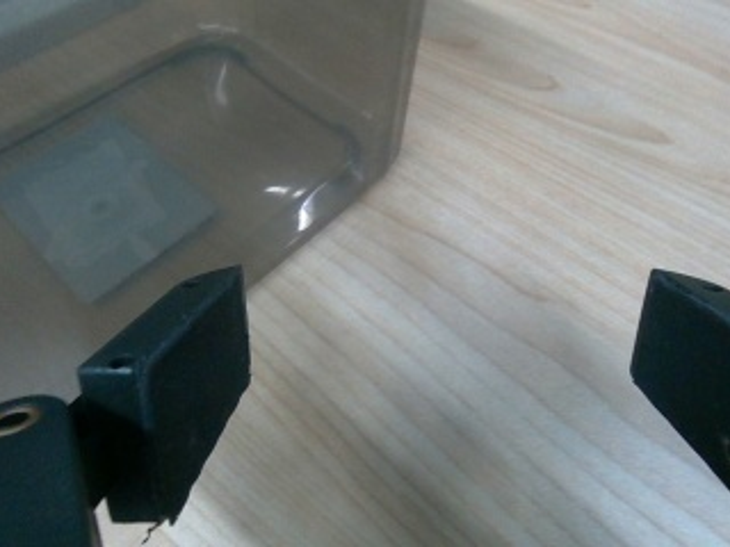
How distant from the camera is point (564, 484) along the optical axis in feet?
0.420

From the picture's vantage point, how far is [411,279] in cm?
16.1

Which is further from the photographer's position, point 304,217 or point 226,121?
point 226,121

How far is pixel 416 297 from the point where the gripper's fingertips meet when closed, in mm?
46

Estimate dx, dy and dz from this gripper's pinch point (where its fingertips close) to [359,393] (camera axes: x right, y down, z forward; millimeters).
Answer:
(-16, 28, 31)

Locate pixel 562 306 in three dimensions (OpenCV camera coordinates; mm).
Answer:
(63, 11, 154)

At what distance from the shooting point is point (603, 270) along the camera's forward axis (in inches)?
6.32

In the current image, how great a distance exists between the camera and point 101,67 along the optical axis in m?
0.220

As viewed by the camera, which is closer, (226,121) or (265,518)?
(265,518)

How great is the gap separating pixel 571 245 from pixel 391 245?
0.062 metres

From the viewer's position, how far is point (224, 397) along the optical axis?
0.082m

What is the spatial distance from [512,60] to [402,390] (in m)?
0.158

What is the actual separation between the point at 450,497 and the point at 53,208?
0.164m

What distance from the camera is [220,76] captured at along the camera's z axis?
215 mm

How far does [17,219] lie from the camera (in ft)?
0.584

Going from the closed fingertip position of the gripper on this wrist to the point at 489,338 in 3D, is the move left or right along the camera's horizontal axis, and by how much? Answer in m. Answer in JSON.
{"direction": "right", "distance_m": 0.023}

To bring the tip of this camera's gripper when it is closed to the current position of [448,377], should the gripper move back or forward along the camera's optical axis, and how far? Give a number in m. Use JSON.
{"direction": "forward", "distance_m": 0.032}

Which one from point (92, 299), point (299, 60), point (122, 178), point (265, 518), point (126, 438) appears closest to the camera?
point (126, 438)

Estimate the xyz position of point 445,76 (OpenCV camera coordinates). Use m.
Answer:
(0.035, -0.085, 0.212)

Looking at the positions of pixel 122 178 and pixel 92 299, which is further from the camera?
pixel 122 178

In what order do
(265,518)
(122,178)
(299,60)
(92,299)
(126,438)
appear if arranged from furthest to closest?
1. (299,60)
2. (122,178)
3. (92,299)
4. (265,518)
5. (126,438)

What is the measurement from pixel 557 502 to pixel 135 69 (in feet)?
0.753

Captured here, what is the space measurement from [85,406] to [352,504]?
84 millimetres

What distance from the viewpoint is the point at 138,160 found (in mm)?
191

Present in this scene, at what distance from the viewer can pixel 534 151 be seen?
0.618 feet

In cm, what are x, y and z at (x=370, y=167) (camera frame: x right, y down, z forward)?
(0.2, -4.0, 18.6)
